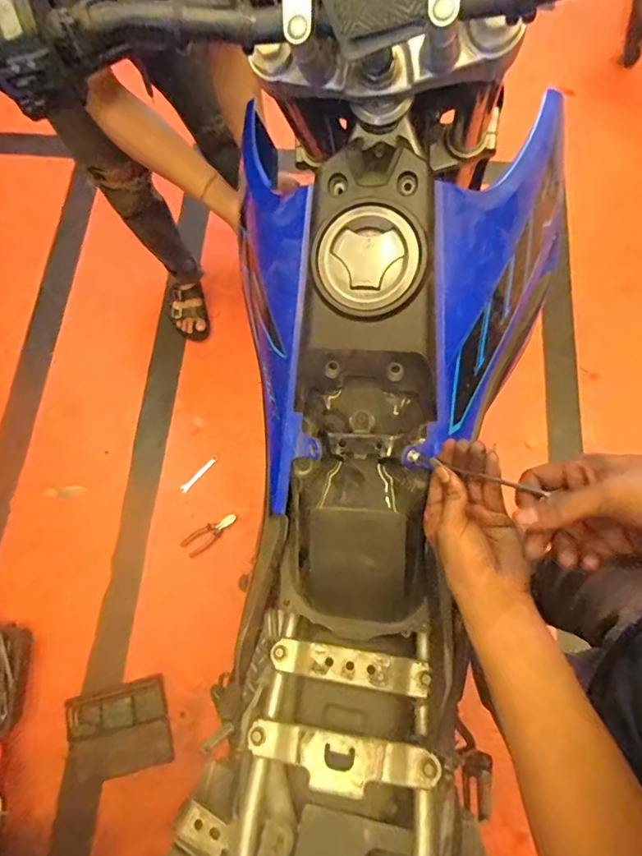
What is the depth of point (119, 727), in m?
1.155
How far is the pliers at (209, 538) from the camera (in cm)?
129.5
